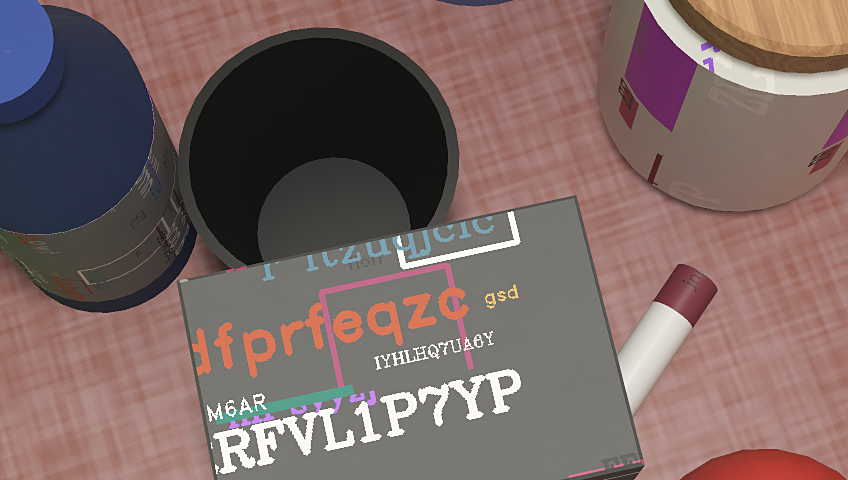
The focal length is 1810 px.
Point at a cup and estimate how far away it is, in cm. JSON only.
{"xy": [315, 147], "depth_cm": 55.1}
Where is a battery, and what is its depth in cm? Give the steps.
Position in the image: (663, 331)
Endpoints: (637, 324), (677, 350)
Apparent size = sqrt((677 - 637)^2 + (350 - 324)^2) = 48 px
Physical size ≈ 1.4 cm
Distance = focal length * physical size / apparent size = 1810 * 1.4 / 48 = 52.8 cm
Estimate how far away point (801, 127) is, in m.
0.476
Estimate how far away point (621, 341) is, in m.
0.547
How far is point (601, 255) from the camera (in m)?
0.554
